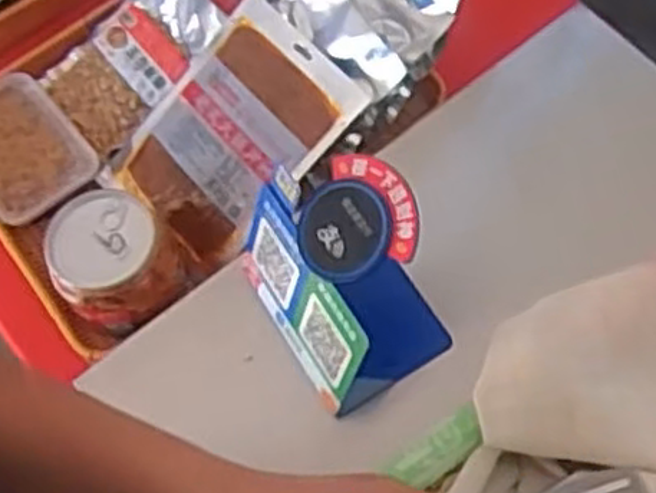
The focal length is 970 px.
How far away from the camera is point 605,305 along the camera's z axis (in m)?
0.68

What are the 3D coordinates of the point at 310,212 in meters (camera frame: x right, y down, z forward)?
(-0.013, -0.026, 0.744)

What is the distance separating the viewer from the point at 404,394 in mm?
886

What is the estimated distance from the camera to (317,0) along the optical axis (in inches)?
37.30

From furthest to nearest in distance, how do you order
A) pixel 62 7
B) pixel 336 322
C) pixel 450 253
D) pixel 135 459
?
pixel 62 7 → pixel 450 253 → pixel 336 322 → pixel 135 459

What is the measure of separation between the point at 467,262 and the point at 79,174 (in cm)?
40.4

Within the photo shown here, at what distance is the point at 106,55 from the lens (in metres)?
1.07

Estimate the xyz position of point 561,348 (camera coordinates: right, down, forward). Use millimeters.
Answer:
(162, 71, 669)

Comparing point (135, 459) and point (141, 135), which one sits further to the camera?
point (141, 135)

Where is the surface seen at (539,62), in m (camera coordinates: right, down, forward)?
(0.213, -0.186, 0.975)

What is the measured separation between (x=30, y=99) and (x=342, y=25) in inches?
14.31

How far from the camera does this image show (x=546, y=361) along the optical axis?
2.182 ft

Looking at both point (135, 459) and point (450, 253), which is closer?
point (135, 459)

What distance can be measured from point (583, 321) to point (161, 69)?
55.8cm

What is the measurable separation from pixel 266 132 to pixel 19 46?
344 mm

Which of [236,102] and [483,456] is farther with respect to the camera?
[236,102]

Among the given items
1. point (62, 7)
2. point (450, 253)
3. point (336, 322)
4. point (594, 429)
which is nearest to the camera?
point (594, 429)

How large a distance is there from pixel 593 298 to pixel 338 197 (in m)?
0.20

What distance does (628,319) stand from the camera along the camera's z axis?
67.1 centimetres

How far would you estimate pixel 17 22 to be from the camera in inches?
44.09

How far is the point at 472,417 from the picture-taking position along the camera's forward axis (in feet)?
2.18

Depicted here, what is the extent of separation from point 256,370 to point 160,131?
0.989 feet

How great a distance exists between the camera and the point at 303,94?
0.94m
